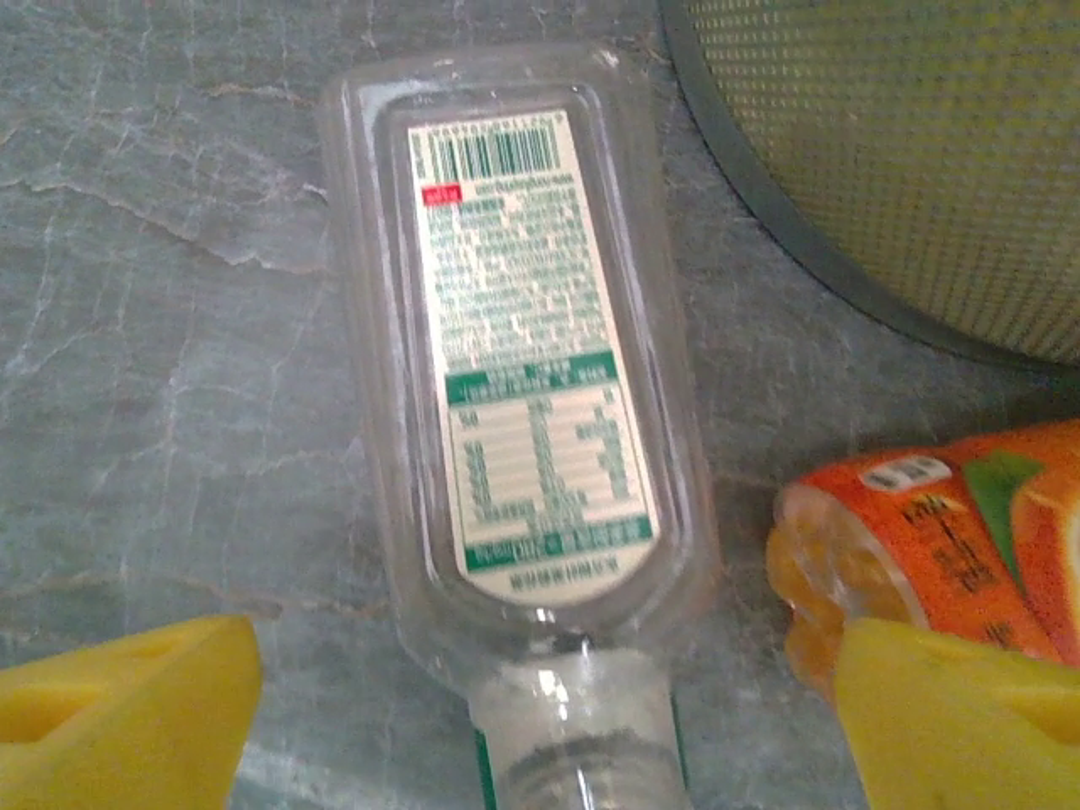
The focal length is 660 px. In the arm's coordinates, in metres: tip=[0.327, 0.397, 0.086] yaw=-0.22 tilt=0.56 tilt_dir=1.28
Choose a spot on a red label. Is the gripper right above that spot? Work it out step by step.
Red label: pixel (436, 194)
Going straight down, the gripper lands at: (546, 632)
Error right in the image ≈ -0.017 m
Error up in the image ≈ 0.067 m
Image right, in the arm's axes = (cos(yaw), sin(yaw)) = (cos(-0.22), sin(-0.22)) = (0.976, -0.218)
Image up, in the arm's axes = (-sin(yaw), cos(yaw)) = (0.218, 0.976)
Move = error right × image right + error up × image up = -0.017 × (0.976, -0.218) + 0.067 × (0.218, 0.976) = (-0.002, 0.069) m
New position = tip + move = (0.327, 0.397) + (-0.002, 0.069) = (0.325, 0.466) m
Length of the move = √((-0.002)² + 0.069²) = 0.069 m
Lined up (within 0.02 m)? 0.069 ≥ 0.02, so no
